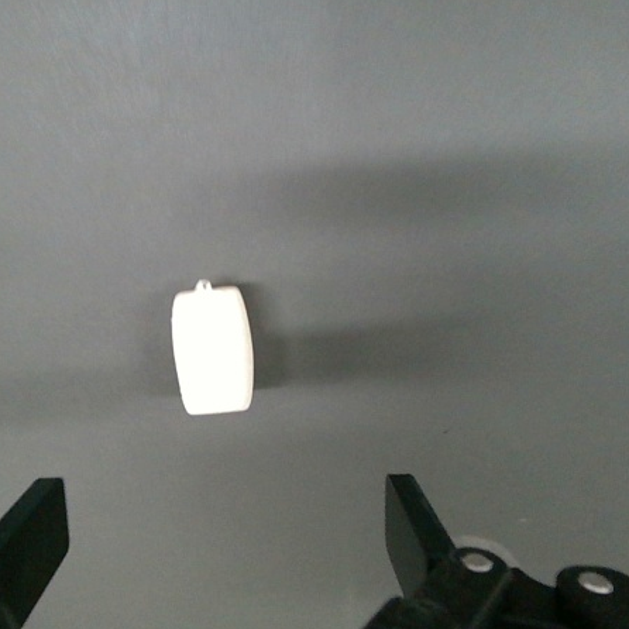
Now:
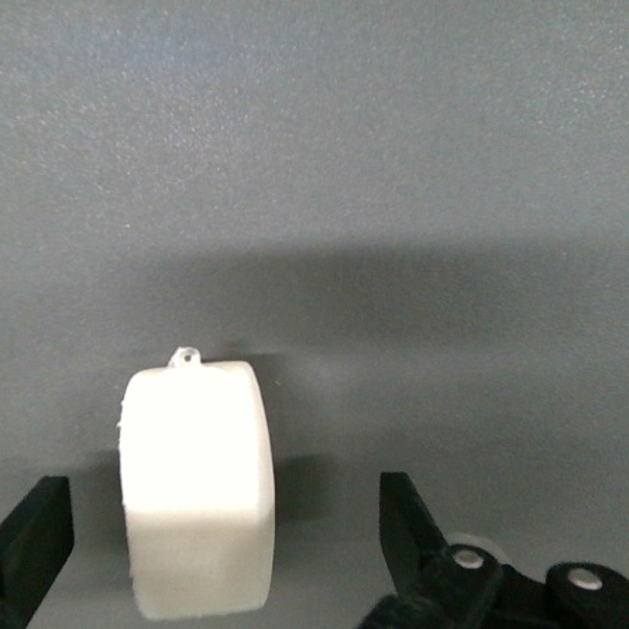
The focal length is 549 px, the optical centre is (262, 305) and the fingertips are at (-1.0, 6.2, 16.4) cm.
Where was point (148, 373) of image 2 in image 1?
[184, 294]
